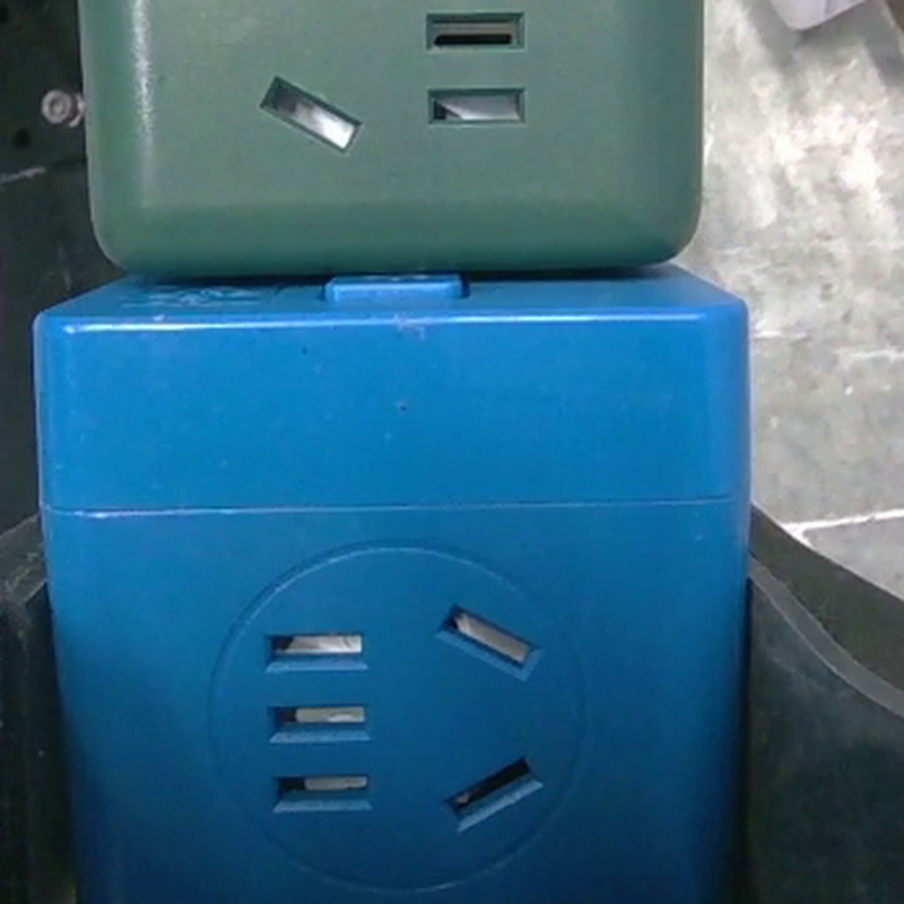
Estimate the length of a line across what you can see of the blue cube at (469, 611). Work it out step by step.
Real size ≈ 5.7 cm
Edge pixels: (53, 611), (744, 611)
Apparent size = 744 - 53 = 691 px
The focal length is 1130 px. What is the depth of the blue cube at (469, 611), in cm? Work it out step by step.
Depth = focal length × real size / apparent size = 1130 × 5.7 / 691 = 9.3 cm
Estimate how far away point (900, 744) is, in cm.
6.0
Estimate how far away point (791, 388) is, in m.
0.297
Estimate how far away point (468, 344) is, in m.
0.090
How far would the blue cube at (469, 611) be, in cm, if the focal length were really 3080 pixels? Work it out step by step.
Depth = focal length × real size / apparent size = 3080 × 5.7 / 691 = 25.4 cm
